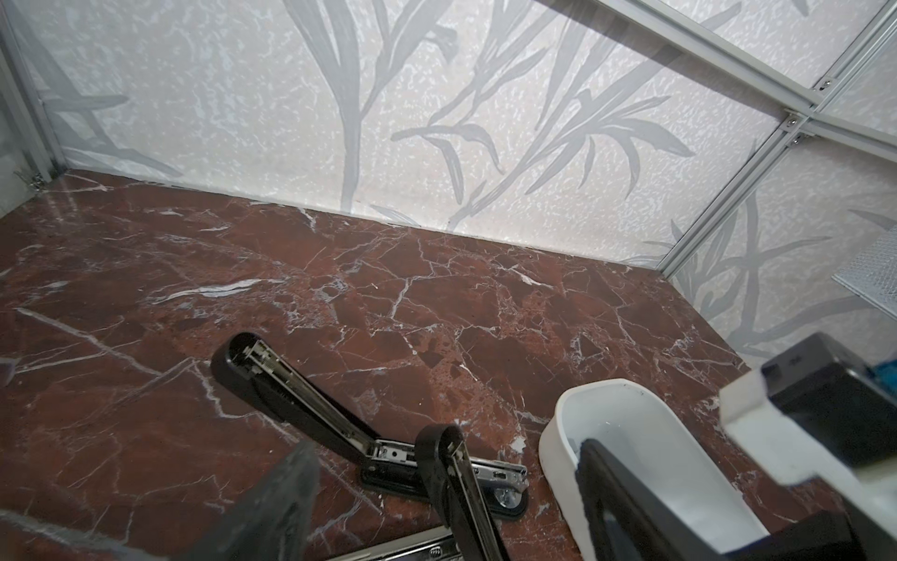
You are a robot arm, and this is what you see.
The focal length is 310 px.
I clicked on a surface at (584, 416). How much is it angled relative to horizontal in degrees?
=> 69 deg.
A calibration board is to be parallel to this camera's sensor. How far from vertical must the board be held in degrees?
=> 38 deg.
